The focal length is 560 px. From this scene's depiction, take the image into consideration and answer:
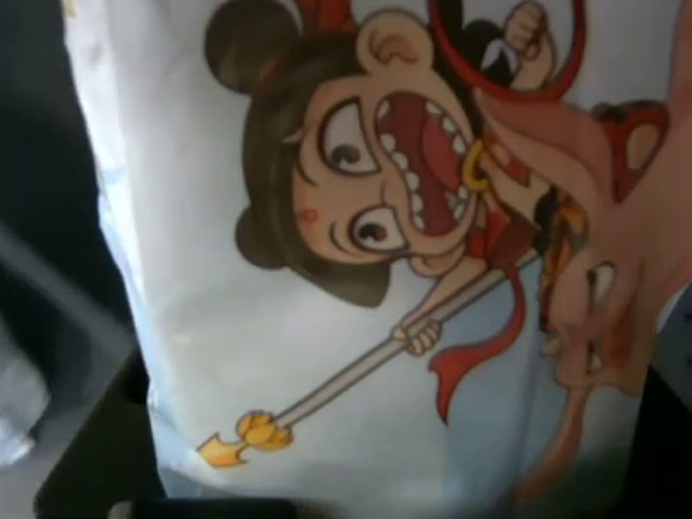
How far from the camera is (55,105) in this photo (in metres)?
0.360

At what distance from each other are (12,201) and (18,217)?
11mm

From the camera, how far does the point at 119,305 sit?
323 millimetres

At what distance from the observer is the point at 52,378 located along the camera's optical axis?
0.299 metres

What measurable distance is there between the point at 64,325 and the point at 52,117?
0.141 metres

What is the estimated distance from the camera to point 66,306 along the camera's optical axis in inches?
12.42

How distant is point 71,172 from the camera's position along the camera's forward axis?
347mm

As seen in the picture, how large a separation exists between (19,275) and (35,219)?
0.120 feet

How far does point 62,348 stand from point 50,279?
4.3 centimetres

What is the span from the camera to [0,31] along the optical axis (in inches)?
14.49

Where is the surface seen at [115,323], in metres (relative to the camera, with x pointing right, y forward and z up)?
(-0.132, 0.317, -0.037)

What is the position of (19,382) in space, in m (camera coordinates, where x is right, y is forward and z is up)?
(-0.148, 0.249, -0.056)

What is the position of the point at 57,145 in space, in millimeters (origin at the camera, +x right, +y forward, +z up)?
(-185, 351, 73)

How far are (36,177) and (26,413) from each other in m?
0.150

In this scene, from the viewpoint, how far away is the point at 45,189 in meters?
0.339

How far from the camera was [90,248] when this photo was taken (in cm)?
33.2

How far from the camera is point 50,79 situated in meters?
0.365
